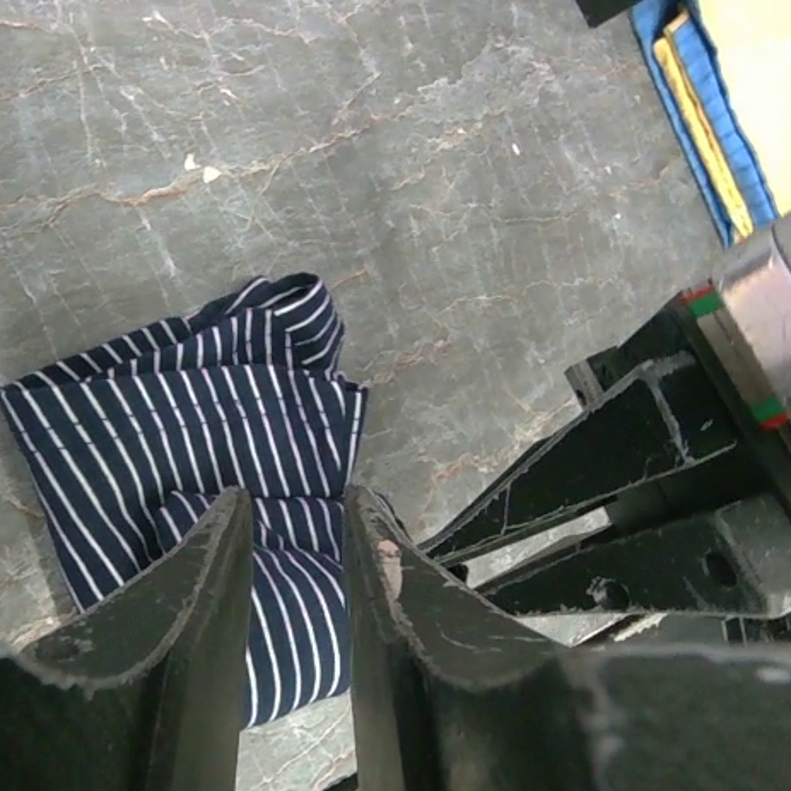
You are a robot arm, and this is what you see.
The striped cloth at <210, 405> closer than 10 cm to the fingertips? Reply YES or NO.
YES

